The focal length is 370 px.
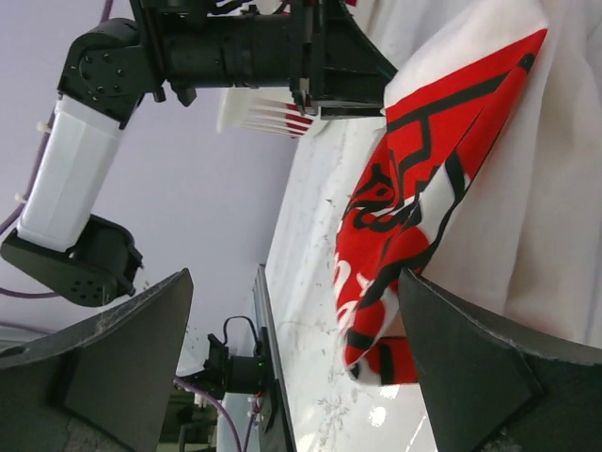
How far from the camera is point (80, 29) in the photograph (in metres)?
0.656

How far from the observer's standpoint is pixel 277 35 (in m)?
0.277

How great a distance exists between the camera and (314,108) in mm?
300

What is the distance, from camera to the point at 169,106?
2.416 ft

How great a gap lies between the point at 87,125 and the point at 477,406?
0.347 meters

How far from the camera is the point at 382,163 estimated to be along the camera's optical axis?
0.872 ft

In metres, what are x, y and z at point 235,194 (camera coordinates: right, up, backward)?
(-0.144, 0.074, -0.837)

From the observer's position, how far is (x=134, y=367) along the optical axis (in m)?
0.097

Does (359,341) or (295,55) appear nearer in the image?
(359,341)

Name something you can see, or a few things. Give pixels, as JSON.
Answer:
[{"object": "printed cloth", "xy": [414, 188]}]

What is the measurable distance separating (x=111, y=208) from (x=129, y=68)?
1.941 feet

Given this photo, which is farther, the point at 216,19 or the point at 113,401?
the point at 216,19

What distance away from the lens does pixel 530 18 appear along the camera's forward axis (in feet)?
0.496

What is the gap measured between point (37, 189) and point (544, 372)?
1.364 ft

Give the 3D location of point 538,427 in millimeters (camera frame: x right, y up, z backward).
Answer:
(42, -35, -65)

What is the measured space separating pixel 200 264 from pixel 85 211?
0.535 metres

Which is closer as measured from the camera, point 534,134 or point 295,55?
point 534,134

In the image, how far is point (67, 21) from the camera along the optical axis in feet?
2.124
